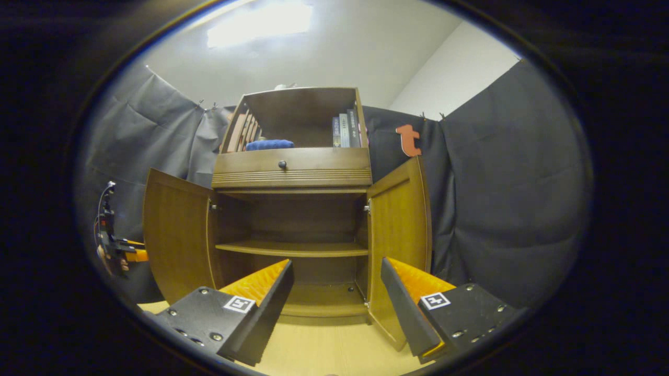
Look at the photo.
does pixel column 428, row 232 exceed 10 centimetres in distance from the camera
yes
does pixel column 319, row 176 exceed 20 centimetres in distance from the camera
yes
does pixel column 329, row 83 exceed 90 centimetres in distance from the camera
yes
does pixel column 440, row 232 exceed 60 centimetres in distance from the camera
yes
